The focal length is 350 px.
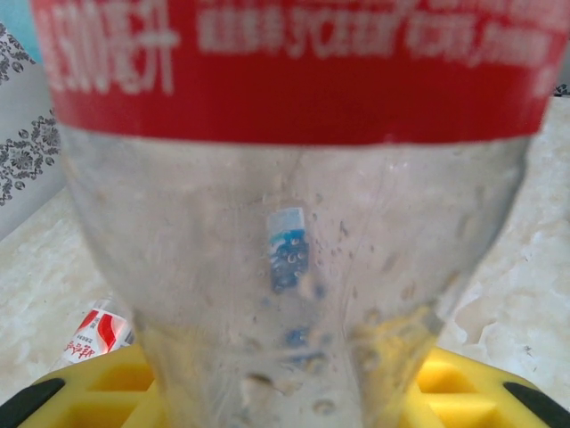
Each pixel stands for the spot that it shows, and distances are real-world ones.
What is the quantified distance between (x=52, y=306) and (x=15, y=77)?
0.347m

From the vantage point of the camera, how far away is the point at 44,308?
430mm

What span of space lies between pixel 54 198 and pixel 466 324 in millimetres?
616

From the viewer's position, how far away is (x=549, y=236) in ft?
1.096

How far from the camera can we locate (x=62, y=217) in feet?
1.770

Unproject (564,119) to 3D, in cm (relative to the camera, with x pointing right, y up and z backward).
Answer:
(35.1, 11.9, -42.7)

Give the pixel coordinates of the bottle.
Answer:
(285, 223)

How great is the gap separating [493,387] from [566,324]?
0.301 meters

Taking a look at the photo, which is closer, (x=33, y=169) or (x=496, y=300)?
(x=496, y=300)

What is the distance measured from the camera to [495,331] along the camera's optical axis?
292 millimetres

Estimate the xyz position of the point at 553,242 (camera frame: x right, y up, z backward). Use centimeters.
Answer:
(26.2, -2.4, -33.0)

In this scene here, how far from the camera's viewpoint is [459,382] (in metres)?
0.069

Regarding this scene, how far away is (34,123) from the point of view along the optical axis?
0.549m

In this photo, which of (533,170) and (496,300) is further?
(533,170)

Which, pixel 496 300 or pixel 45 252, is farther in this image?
pixel 45 252

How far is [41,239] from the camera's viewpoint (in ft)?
1.698

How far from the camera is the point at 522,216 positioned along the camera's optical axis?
0.355 meters

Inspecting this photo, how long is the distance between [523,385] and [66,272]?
0.516 metres
